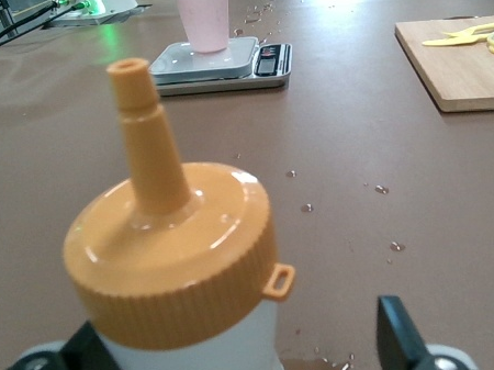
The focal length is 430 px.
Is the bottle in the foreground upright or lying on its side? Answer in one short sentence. The bottle is upright.
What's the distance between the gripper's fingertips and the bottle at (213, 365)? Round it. 6 cm.
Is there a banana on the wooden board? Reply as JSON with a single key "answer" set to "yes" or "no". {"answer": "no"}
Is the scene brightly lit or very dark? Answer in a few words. Brightly lit
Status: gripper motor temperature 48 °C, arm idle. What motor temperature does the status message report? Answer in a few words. 48 °C
